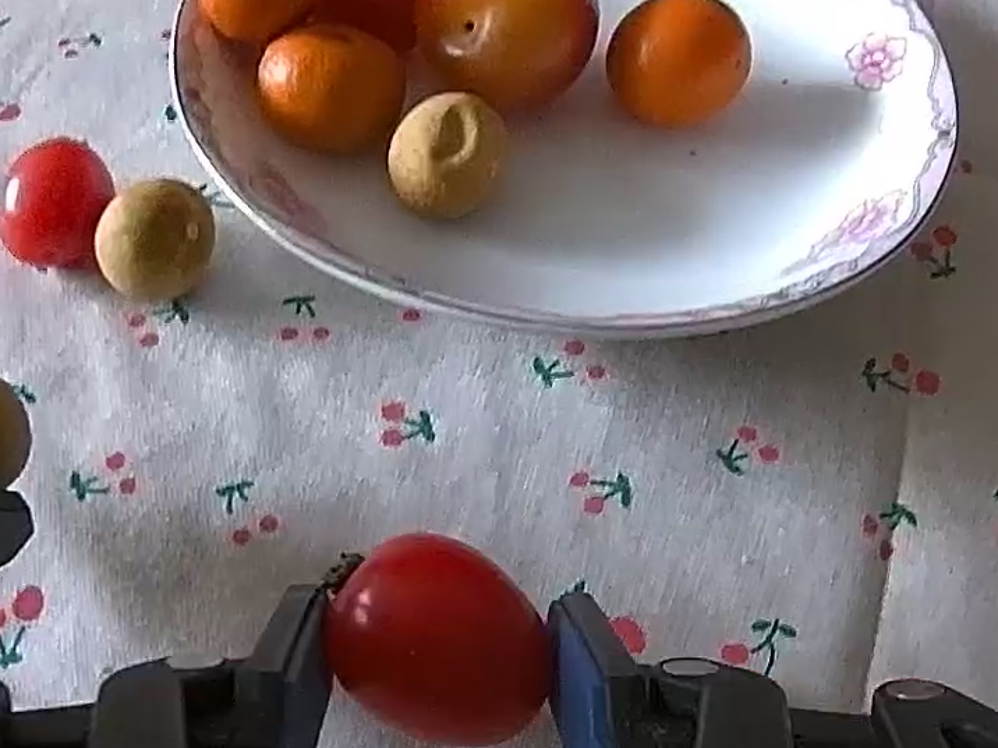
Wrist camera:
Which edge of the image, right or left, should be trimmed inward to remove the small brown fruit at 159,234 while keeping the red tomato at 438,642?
left

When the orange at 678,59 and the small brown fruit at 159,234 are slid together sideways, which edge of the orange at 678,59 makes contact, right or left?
left

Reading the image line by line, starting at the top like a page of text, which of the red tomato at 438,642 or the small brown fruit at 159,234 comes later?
the red tomato

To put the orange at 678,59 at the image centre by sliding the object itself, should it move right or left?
left

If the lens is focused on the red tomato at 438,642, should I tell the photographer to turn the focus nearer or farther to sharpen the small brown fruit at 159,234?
farther

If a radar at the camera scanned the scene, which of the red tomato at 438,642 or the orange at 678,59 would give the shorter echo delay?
the red tomato

